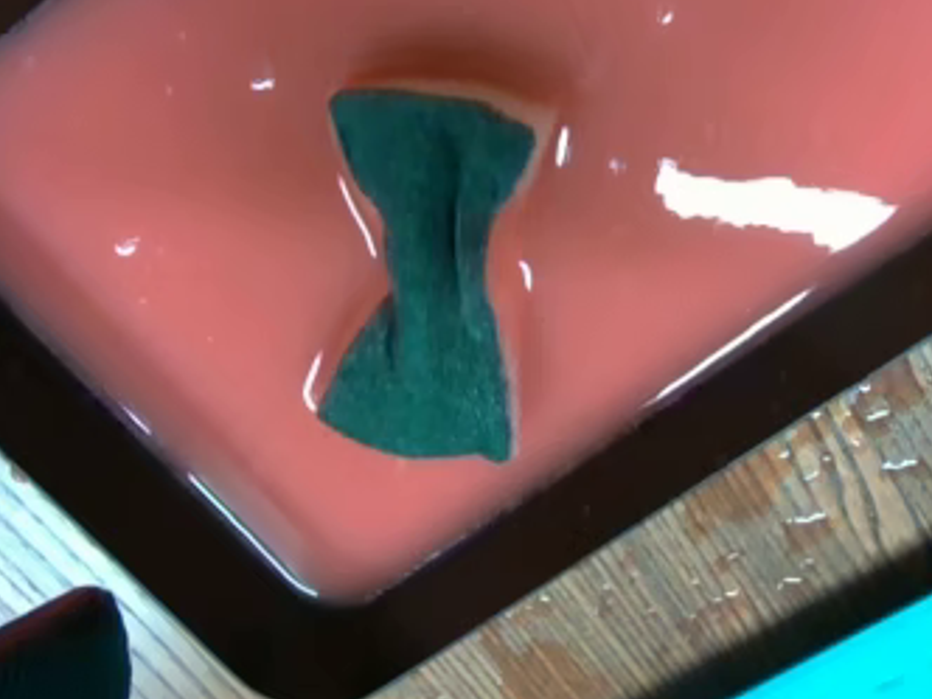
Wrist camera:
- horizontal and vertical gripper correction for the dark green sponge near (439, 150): 2.8 centimeters left and 1.6 centimeters up
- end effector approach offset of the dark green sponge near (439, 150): 12.7 centimeters
